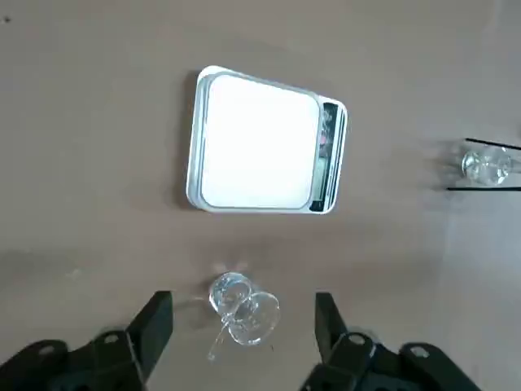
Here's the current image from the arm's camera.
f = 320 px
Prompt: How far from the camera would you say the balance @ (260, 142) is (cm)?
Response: Estimated at 34.3 cm.

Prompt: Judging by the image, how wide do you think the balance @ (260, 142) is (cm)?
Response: Probably around 14.3 cm.

